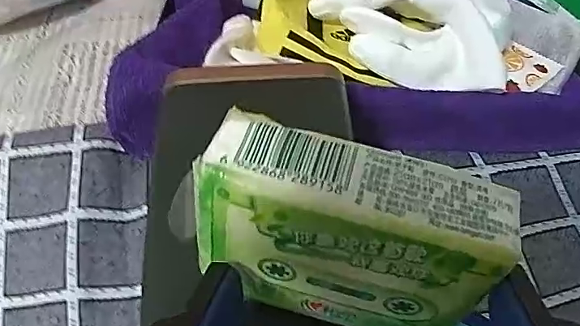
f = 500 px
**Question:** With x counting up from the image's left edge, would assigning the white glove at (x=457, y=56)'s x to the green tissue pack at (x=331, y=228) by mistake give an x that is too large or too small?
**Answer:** too large

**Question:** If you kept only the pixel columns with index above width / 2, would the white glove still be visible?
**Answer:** yes

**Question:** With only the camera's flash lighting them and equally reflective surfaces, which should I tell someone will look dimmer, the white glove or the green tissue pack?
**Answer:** the white glove

